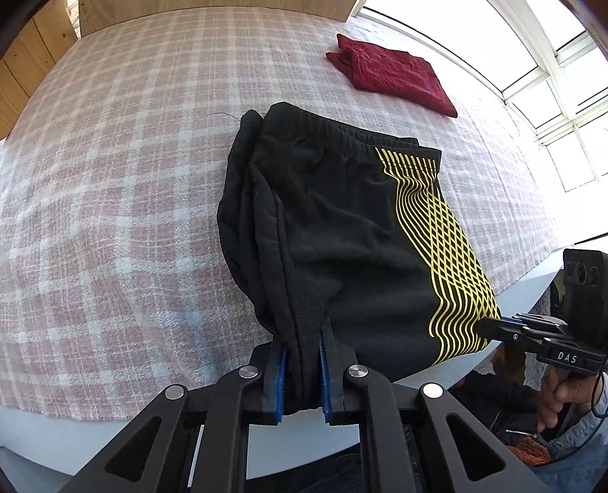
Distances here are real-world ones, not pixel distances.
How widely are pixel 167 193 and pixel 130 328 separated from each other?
0.10 m

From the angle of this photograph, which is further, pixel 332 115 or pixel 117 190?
pixel 332 115

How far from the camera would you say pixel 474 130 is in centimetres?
37.8

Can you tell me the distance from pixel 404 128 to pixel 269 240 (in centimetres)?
26.5

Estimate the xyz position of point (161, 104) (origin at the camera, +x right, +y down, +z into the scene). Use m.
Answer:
(-0.137, -0.141, 0.178)

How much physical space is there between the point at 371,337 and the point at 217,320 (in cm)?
10.2

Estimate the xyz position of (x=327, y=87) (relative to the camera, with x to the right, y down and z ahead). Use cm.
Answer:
(2.8, -19.4, 24.9)

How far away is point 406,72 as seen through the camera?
11.49 inches

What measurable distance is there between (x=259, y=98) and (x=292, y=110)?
0.285 ft

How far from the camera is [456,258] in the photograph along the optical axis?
171mm

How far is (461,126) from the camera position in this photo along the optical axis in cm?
35.4

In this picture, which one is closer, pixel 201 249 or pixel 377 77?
pixel 201 249

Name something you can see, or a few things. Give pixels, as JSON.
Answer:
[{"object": "shorts", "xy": [340, 229]}, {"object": "window", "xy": [545, 92]}]

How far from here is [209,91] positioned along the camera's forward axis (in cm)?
19.7

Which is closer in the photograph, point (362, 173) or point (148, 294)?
point (148, 294)

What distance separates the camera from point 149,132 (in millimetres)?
168

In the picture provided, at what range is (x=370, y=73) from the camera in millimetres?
266

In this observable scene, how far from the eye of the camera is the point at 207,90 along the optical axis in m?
0.20
